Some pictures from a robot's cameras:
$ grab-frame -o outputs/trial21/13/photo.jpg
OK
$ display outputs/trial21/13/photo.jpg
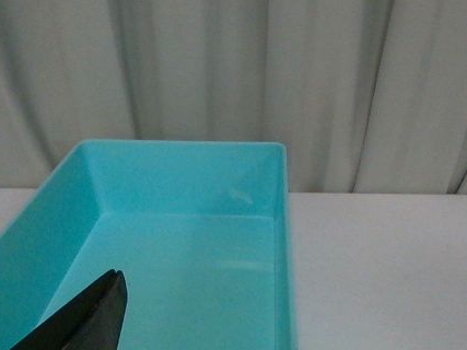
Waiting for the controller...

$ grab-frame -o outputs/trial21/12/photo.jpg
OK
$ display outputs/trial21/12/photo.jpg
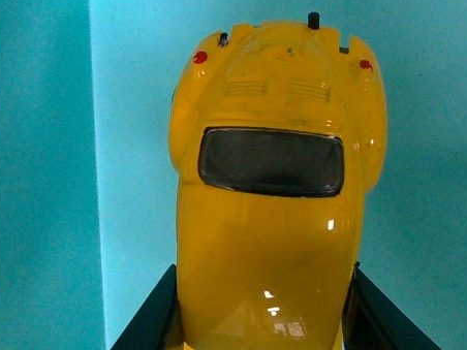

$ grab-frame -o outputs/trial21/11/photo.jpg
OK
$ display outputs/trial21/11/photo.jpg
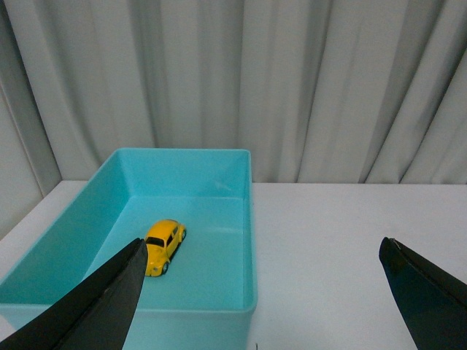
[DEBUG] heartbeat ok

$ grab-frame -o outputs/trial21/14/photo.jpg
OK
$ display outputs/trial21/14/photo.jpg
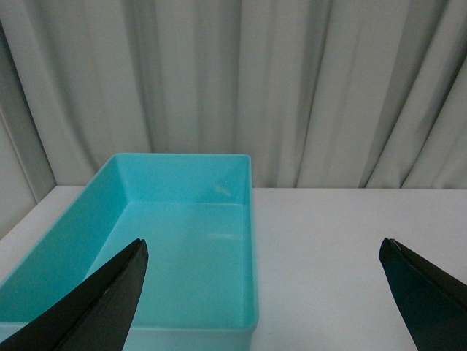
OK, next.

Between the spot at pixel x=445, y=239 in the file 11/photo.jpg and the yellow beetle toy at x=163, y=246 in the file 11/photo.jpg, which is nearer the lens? yellow beetle toy at x=163, y=246 in the file 11/photo.jpg
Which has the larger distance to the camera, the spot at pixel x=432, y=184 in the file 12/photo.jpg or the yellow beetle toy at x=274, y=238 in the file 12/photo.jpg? spot at pixel x=432, y=184 in the file 12/photo.jpg
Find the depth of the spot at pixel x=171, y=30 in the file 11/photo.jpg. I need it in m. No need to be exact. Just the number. 0.45
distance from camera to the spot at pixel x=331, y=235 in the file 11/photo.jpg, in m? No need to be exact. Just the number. 0.48
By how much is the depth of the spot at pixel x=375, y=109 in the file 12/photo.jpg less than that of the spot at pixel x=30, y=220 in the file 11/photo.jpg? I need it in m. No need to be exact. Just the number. 0.42
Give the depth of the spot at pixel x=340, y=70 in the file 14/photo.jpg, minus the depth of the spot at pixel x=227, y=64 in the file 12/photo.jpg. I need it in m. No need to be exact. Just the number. 0.38
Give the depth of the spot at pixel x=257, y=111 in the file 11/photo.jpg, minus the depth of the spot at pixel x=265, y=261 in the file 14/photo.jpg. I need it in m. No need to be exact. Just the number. 0.09
